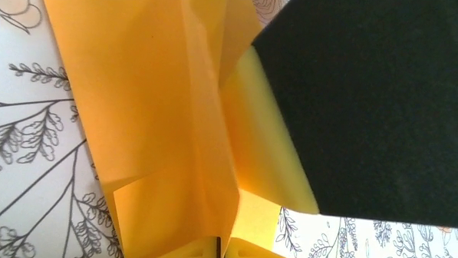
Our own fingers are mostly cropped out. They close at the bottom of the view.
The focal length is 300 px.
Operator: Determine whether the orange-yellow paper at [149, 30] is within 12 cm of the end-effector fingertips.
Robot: Yes
